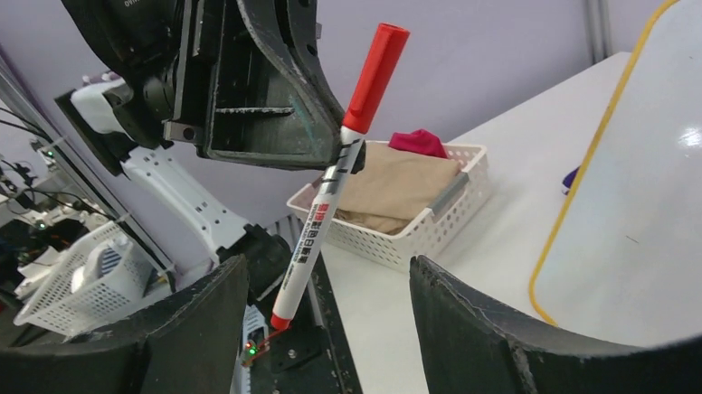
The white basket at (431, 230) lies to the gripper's right.
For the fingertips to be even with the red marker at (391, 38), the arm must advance 58 mm.
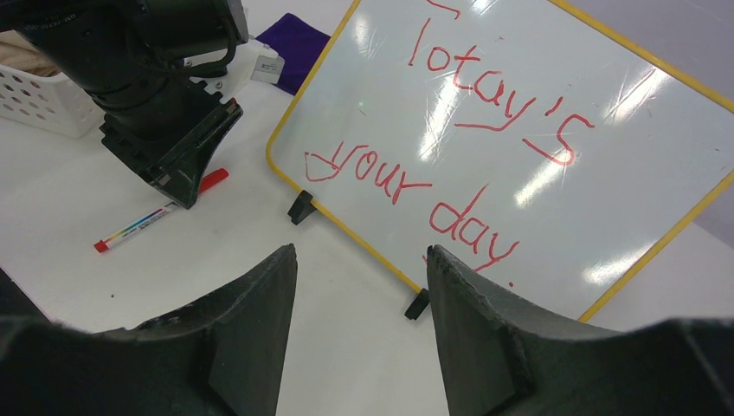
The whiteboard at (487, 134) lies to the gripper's right.
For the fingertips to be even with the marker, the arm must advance 207 mm.
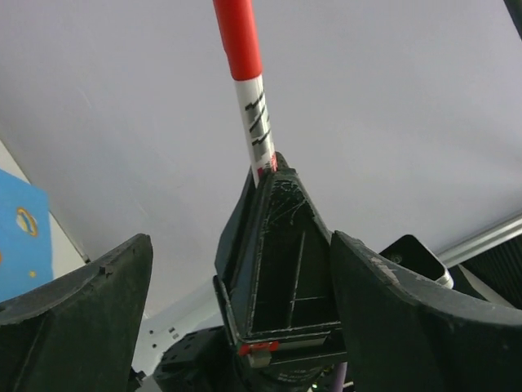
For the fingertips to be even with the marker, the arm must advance 28 mm.
